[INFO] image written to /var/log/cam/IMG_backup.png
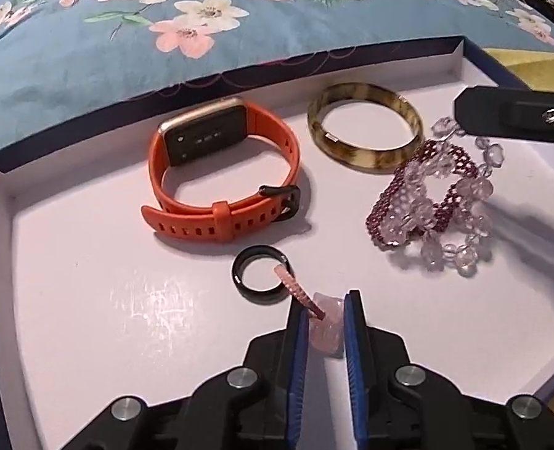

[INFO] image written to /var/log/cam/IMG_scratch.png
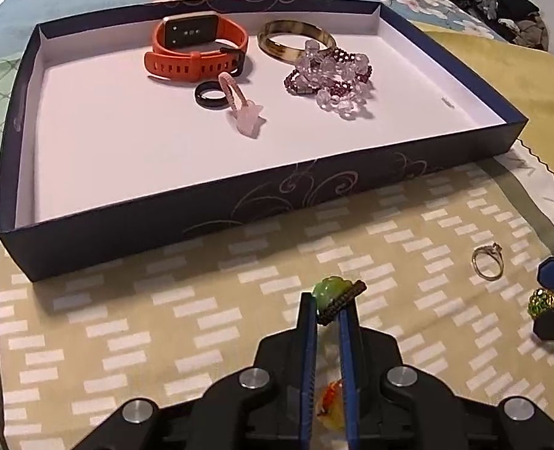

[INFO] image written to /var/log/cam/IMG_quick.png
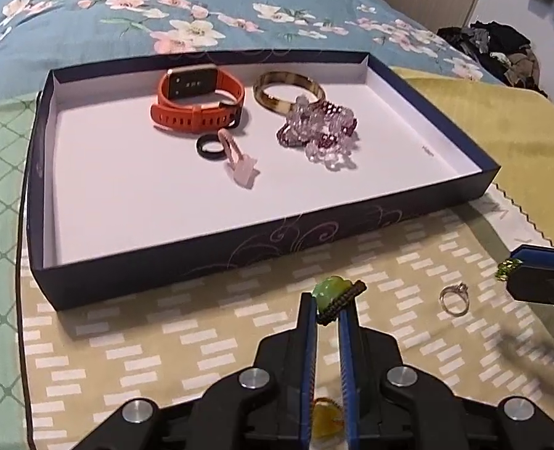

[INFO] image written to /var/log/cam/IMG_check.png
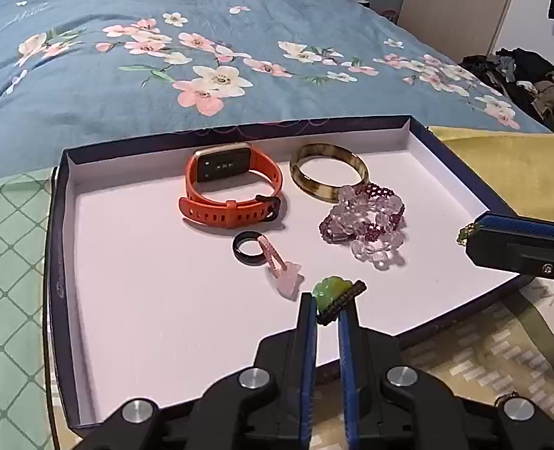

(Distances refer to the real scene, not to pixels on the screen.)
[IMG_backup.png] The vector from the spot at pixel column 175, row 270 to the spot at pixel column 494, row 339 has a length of 13.0 cm.
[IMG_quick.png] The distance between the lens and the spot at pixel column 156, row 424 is 7.0 cm.
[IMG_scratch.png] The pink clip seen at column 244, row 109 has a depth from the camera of 20.1 cm.
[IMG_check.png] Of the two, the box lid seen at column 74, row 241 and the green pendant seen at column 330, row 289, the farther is the box lid.
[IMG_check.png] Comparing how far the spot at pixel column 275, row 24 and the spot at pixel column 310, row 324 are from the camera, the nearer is the spot at pixel column 310, row 324.
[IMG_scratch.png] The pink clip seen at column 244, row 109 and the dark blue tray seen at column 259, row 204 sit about 7.1 cm from each other.
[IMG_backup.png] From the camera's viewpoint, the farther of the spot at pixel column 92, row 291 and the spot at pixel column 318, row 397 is the spot at pixel column 92, row 291.
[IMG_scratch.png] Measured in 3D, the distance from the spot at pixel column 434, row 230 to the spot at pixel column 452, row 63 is 16.4 cm.
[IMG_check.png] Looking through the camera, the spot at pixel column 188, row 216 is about 23.7 cm away.
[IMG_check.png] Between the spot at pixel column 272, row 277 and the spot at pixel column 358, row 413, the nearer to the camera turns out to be the spot at pixel column 358, row 413.
